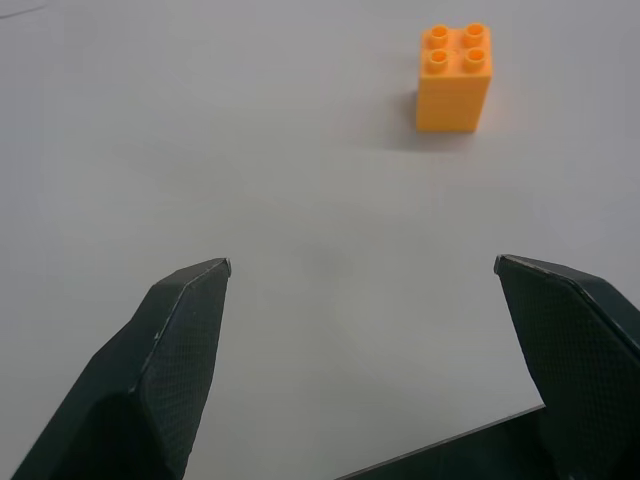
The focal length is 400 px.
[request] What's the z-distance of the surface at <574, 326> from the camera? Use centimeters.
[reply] 6.9 centimeters.
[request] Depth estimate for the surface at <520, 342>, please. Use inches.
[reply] 3.5 inches.
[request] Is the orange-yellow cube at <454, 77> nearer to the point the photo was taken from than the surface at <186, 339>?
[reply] No.
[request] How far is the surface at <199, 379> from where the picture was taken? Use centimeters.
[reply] 7.4 centimeters.
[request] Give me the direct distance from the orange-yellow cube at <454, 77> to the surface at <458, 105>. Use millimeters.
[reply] 15 millimeters.
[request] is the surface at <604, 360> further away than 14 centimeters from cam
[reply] No.
